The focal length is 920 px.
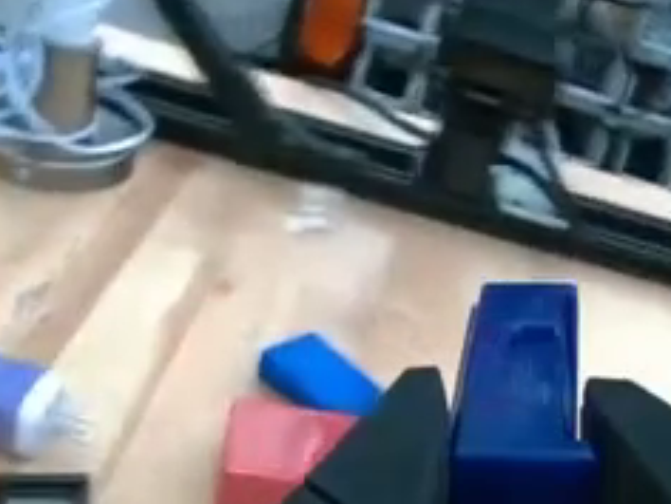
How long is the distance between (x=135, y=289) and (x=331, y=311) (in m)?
0.104

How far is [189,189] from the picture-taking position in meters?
0.586

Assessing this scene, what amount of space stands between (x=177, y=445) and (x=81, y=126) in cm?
24.1

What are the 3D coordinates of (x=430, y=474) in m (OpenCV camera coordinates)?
(0.008, 0.019, 0.077)

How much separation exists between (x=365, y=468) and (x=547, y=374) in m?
0.032

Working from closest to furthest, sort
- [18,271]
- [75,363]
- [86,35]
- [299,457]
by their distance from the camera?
1. [299,457]
2. [75,363]
3. [18,271]
4. [86,35]

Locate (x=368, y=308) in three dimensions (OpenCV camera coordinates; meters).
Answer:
(0.019, 0.032, 0.519)

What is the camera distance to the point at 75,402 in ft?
1.295

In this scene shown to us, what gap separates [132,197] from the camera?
56.3 cm

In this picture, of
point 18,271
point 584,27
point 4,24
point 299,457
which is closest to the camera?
point 299,457

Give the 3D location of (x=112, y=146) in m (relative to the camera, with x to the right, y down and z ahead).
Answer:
(-0.132, -0.063, 0.565)

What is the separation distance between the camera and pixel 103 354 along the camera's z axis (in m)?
0.436

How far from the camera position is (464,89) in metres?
0.612

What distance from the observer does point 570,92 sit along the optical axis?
2.145m

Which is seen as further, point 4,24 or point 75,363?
point 4,24

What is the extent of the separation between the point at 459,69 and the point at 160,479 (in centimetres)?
34.5

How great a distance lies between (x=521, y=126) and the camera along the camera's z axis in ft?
2.026

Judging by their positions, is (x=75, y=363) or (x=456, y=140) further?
(x=456, y=140)

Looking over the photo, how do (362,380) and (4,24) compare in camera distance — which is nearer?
(362,380)

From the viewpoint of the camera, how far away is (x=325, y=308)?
0.509 meters

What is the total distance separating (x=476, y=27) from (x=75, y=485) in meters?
0.383

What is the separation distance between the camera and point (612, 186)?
735 mm

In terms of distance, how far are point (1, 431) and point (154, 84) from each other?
35.3 centimetres
